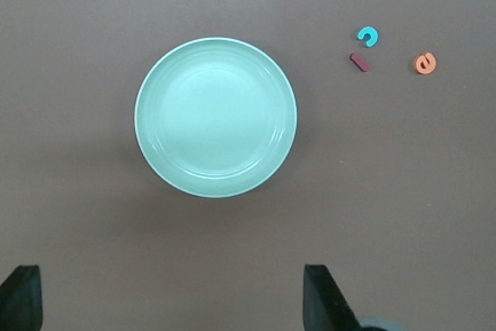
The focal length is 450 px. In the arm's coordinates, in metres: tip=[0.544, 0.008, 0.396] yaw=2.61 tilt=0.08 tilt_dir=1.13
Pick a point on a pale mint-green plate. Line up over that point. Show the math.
Pale mint-green plate: pixel (214, 108)
Spot straight below the gripper: (191, 103)
Error right in the image ≈ 0.030 m
Error up in the image ≈ -0.007 m
Image right, in the arm's axes = (cos(yaw), sin(yaw)) = (cos(2.61), sin(2.61)) = (-0.862, 0.507)
Image up, in the arm's axes = (-sin(yaw), cos(yaw)) = (-0.507, -0.862)
Move = error right * image right + error up * image up = 0.030 * (-0.862, 0.507) + (-0.007) * (-0.507, -0.862) = (-0.022, 0.021) m
Goal = tip + move = (0.544, 0.008) + (-0.022, 0.021) = (0.522, 0.029) m
Distance to move = sqrt((-0.022)^2 + 0.021^2) = 0.030 m
Lined up already (within 0.02 m)? 0.030 >= 0.02, so no
